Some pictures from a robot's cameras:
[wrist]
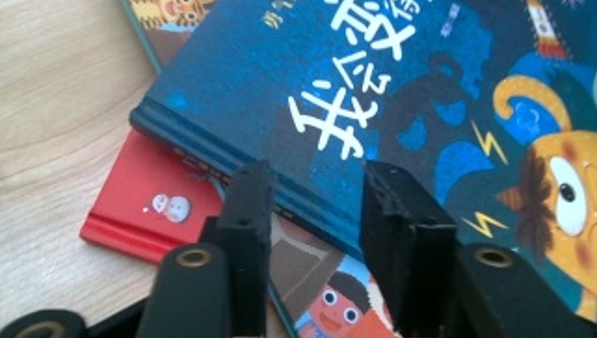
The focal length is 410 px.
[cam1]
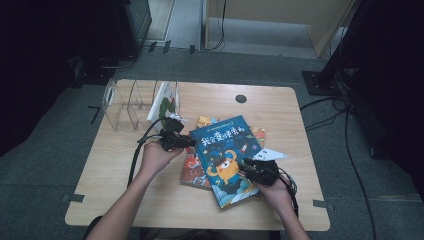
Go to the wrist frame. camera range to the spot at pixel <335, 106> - 0.159 metres.
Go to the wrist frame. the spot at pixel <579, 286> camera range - 0.165 metres.
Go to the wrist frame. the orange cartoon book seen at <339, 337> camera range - 0.136 metres.
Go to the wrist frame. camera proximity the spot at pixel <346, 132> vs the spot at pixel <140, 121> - The spot at pixel <140, 121>.
